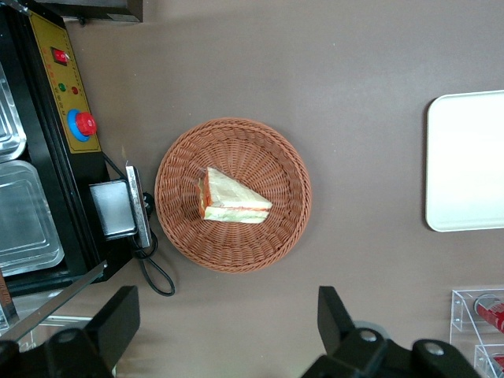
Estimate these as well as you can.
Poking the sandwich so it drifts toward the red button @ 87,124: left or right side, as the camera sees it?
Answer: right
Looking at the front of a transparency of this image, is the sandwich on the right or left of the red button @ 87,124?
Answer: right
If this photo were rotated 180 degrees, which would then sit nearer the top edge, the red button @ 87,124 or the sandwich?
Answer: the sandwich
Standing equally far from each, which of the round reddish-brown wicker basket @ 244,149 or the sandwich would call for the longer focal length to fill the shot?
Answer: the sandwich
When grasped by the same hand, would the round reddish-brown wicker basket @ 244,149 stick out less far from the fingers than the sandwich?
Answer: no
